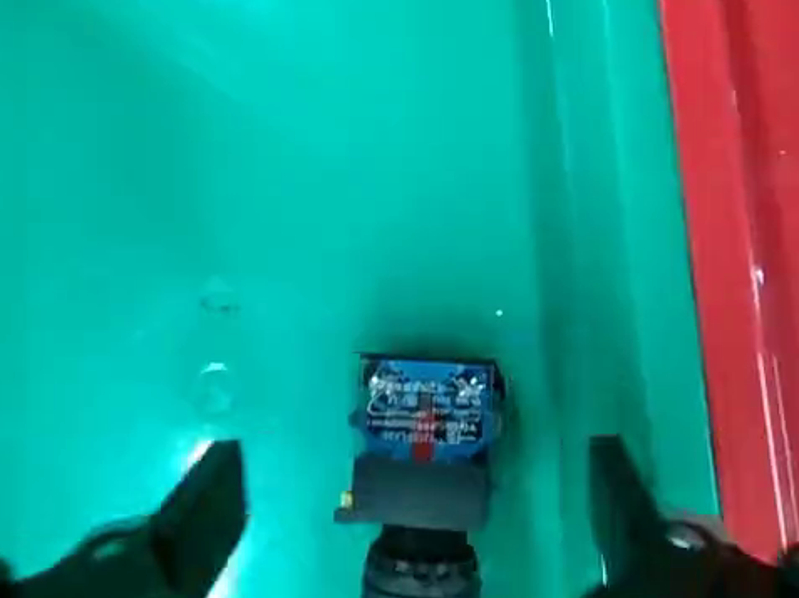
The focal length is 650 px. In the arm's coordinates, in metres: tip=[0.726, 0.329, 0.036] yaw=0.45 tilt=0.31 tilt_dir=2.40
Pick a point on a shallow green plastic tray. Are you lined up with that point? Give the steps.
Shallow green plastic tray: pixel (293, 94)
Where the gripper would land: (422, 449)
Gap right in the image ≈ -0.045 m
Gap up in the image ≈ 0.100 m
Image right, in the arm's axes = (cos(yaw), sin(yaw)) = (cos(0.45), sin(0.45)) = (0.900, 0.435)
Image up, in the arm's axes = (-sin(yaw), cos(yaw)) = (-0.435, 0.900)
Move = gap right × image right + gap up × image up = -0.045 × (0.900, 0.435) + 0.100 × (-0.435, 0.900) = (-0.084, 0.070) m
Goal = tip + move = (0.726, 0.329) + (-0.084, 0.070) = (0.642, 0.399) m
Length of the move = √((-0.084)² + 0.070²) = 0.109 m
Lined up (within 0.02 m)? 0.109 ≥ 0.02, so no
